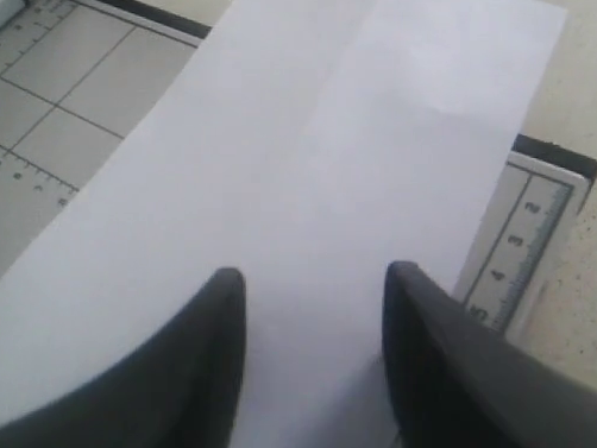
Query: Tell me: the board located at x=45, y=95 or the ruler strip located at x=520, y=251, which is nearer the camera?
Result: ruler strip
Query: If I'm looking through this camera, how far away is the white paper located at x=330, y=155 in mm? Digits only.
Result: 154
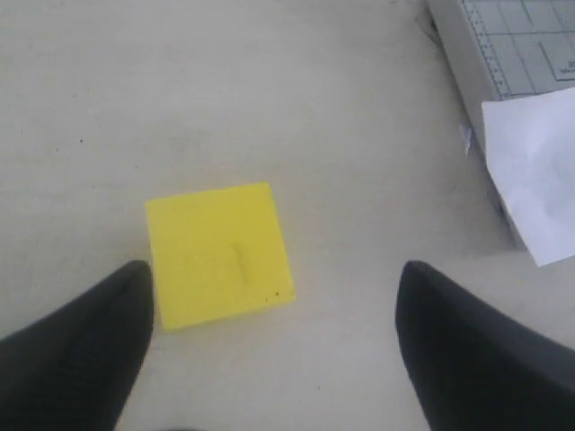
Query: Tell me: the yellow cube located at x=220, y=252 or the paper located at x=535, y=171, which is nearer the camera?
Result: yellow cube
Query: If I'm looking through this camera, how far away is the grey gridded cutter board located at x=530, y=46 in mm? Digits only.
Result: 319
